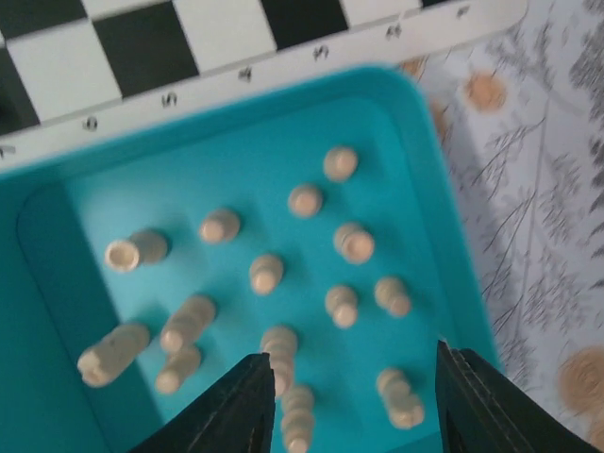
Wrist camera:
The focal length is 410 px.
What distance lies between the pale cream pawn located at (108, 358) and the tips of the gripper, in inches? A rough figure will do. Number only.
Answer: 5
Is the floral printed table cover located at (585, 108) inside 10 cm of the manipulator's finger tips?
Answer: No
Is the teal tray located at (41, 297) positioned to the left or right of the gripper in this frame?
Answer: left
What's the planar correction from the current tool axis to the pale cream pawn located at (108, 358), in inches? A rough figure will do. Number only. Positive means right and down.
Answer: (-4, 2)
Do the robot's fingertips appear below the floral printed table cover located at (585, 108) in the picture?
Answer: Yes
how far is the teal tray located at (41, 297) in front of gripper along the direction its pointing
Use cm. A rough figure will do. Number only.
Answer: 8
